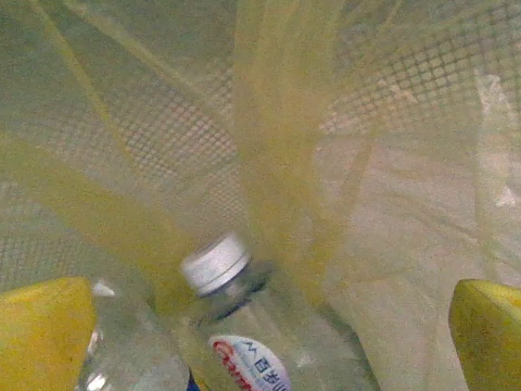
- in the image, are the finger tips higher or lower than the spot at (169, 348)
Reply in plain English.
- In the image, the finger tips appear higher than the spot at (169, 348).
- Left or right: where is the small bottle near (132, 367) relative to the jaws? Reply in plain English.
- Hmm, left.
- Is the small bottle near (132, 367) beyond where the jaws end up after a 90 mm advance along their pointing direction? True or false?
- false
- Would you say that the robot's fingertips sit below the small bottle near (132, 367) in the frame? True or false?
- False.
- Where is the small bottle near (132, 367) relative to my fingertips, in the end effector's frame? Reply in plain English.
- Move the gripper 55 mm to the left, 84 mm down and 41 mm forward.
